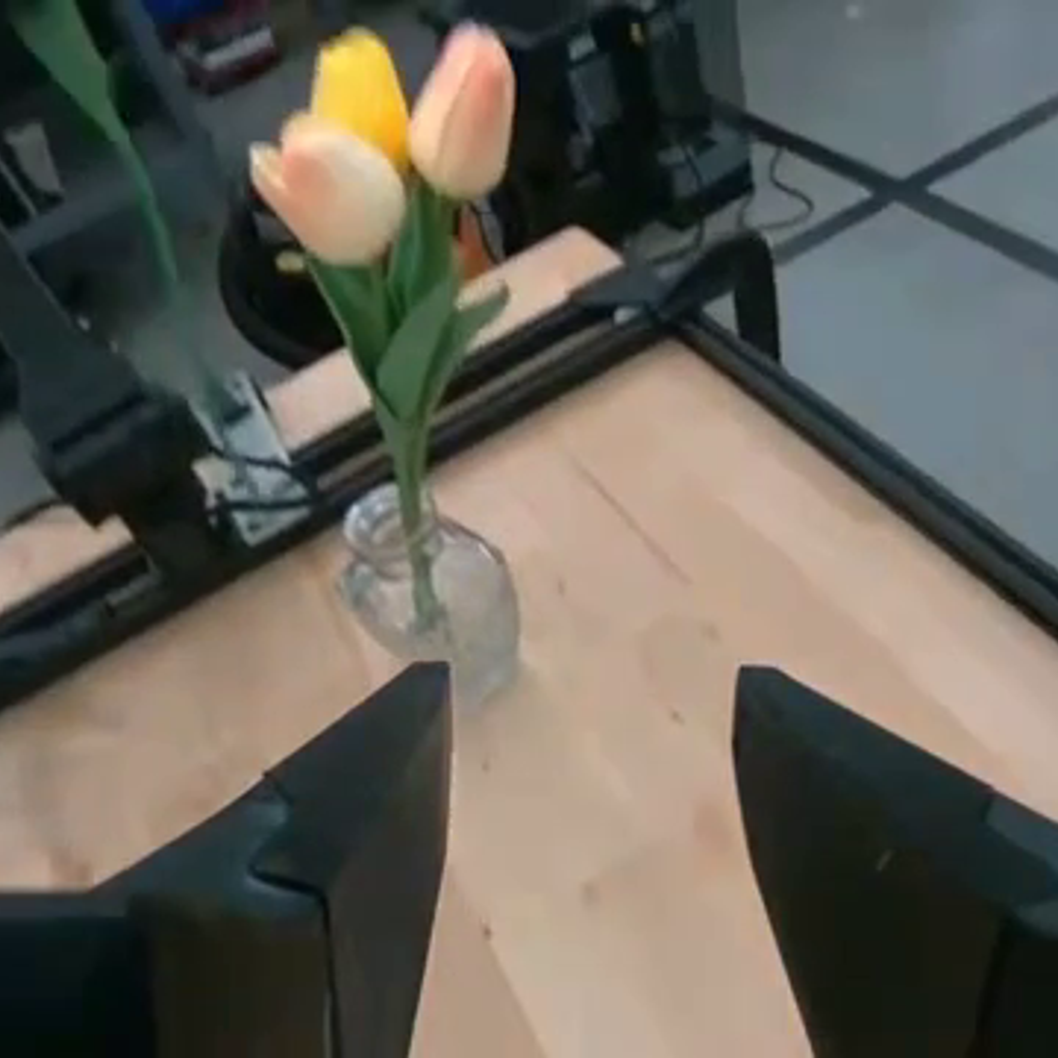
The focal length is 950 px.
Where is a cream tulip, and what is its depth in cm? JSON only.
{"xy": [324, 177], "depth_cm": 27.3}
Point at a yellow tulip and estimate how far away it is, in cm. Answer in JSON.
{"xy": [360, 98], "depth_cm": 29.7}
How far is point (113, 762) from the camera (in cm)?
56.2
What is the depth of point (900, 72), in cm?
258.1
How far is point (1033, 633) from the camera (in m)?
0.454
